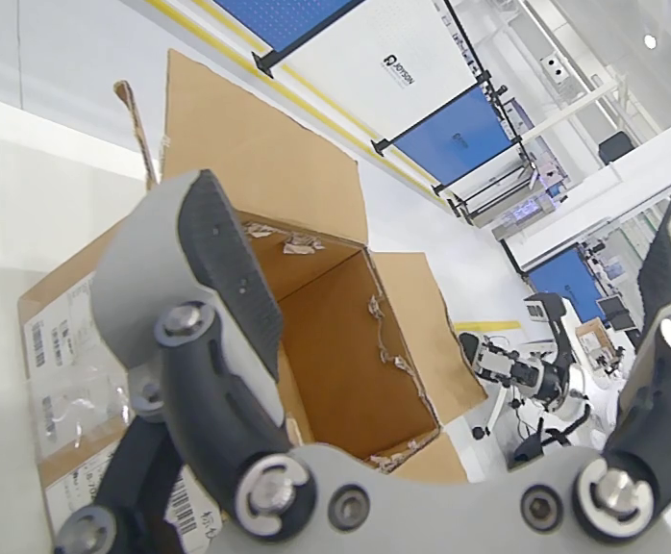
<question>How far back from the lens is the box seen at (x=322, y=333)?
a: 86 cm
b: 56 cm
c: 133 cm
d: 207 cm</question>
<answer>b</answer>
<question>Is the spot at pixel (x=572, y=5) located more distant from the camera compared to the spot at pixel (x=95, y=92)?
a: No
b: Yes</question>
<answer>b</answer>
<question>Distance from camera to the spot at pixel (x=434, y=10) minus distance to the spot at pixel (x=44, y=199): what is it?
a: 41 cm
b: 119 cm
c: 70 cm
d: 201 cm</question>
<answer>d</answer>
